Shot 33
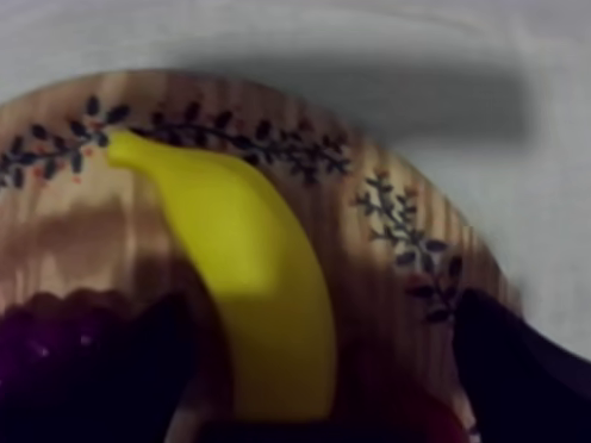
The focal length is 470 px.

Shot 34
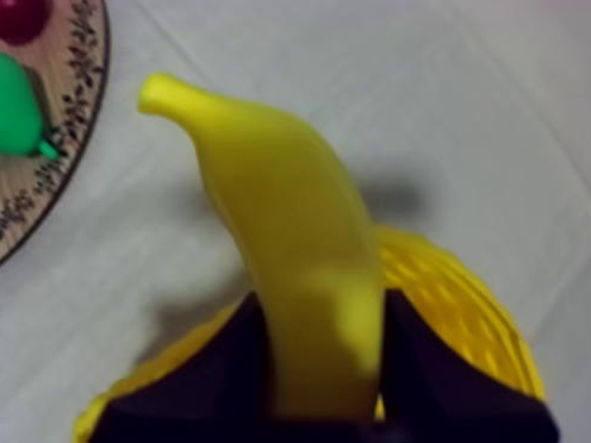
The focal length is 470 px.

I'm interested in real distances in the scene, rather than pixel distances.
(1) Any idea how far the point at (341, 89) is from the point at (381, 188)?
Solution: Roughly 0.074 m
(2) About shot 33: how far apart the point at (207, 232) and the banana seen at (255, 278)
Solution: Roughly 0.018 m
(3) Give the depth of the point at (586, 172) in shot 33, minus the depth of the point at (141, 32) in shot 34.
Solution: -0.130 m
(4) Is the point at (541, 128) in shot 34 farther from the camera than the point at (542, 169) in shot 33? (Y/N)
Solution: Y
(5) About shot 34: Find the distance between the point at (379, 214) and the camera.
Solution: Roughly 0.305 m
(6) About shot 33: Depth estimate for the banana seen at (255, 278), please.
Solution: Roughly 0.124 m
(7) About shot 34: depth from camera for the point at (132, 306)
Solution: Roughly 0.274 m
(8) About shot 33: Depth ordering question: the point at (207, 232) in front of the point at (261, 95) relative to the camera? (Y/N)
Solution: Y
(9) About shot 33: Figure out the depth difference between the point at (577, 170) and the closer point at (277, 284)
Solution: Roughly 0.040 m
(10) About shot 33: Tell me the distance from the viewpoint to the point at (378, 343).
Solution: Roughly 0.152 m
